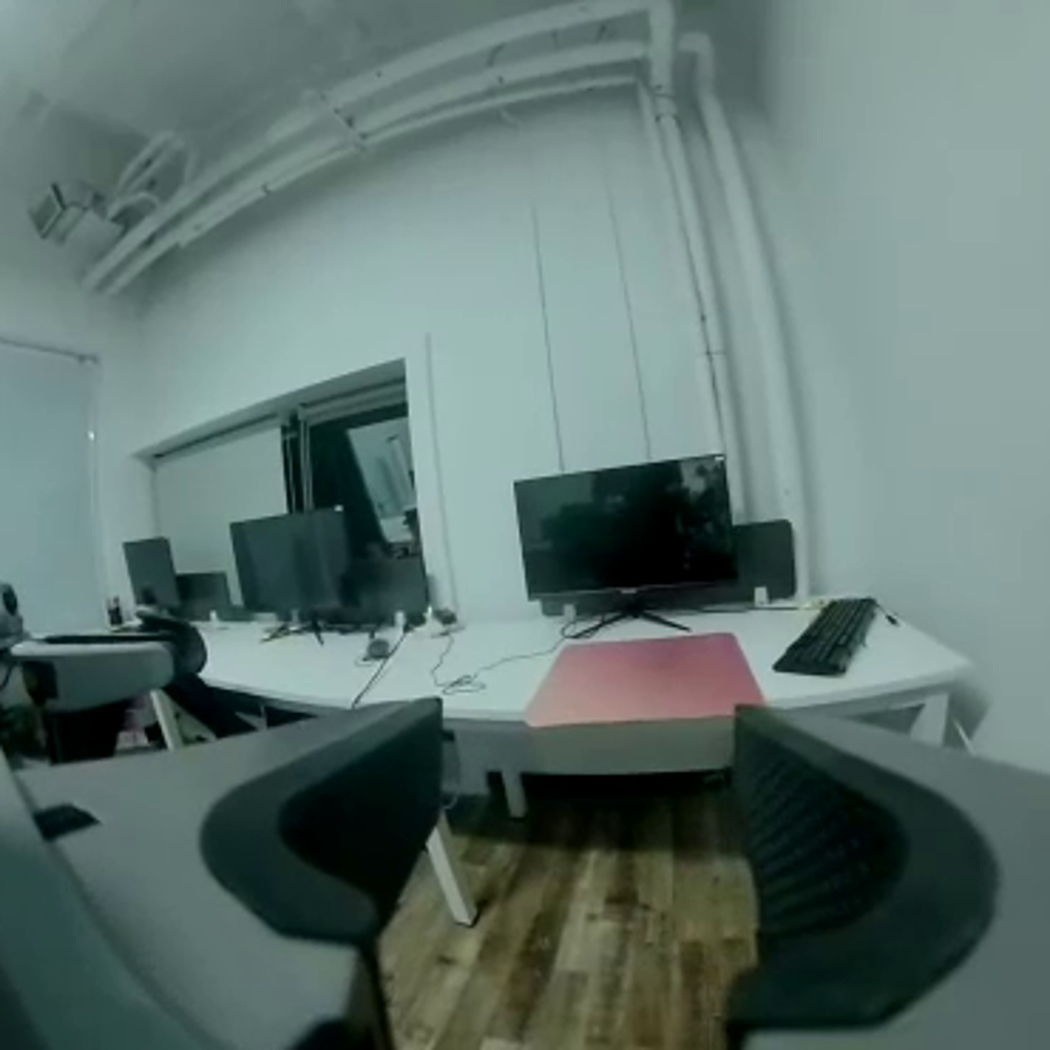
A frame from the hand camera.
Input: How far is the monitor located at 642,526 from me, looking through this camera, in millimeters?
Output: Approximately 1215 millimeters.
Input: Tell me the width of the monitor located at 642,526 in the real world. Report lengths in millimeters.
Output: Just about 354 millimeters.
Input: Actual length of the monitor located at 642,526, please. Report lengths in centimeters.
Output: It's 61.6 centimeters long.
